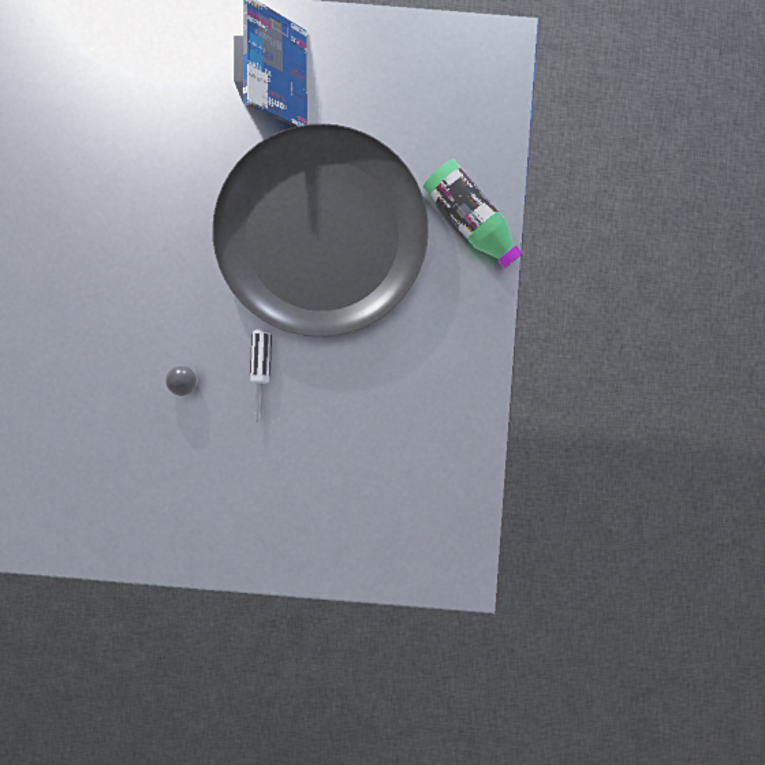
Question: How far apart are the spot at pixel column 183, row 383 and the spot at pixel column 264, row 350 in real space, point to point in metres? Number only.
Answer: 0.108

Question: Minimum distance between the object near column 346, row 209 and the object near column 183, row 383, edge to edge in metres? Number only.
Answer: 0.105

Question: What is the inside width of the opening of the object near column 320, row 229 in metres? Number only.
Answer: 0.272

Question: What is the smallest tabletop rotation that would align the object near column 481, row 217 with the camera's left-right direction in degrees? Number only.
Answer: 50

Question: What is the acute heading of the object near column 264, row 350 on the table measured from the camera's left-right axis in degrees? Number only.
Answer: 88

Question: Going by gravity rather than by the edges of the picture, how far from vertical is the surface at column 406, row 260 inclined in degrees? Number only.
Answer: 63

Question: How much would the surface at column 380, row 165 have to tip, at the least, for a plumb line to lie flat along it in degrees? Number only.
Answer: 62

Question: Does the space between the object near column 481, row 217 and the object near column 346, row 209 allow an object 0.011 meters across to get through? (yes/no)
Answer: No.

